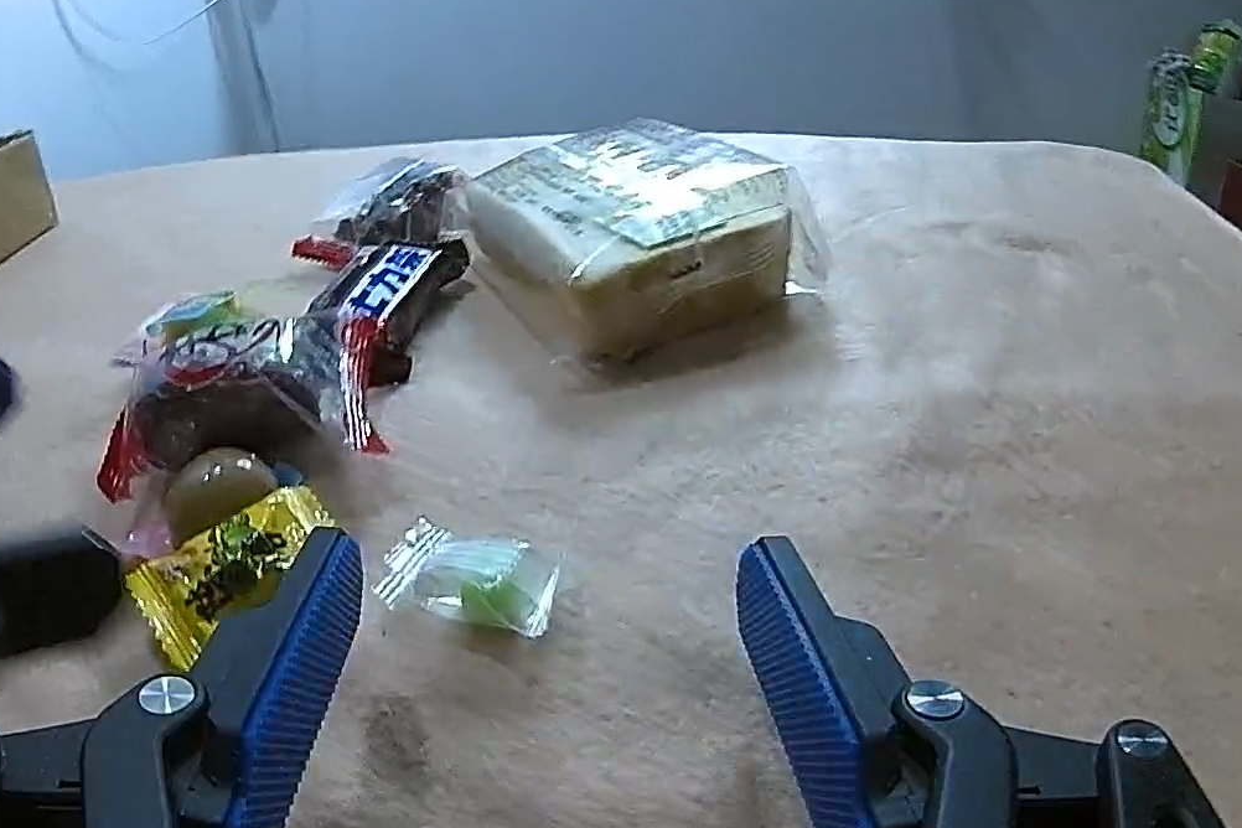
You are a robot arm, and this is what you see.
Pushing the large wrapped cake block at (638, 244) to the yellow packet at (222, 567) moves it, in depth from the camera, closer
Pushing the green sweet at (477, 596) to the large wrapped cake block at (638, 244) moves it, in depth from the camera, farther
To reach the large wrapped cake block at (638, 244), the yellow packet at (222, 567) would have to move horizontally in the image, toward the right.
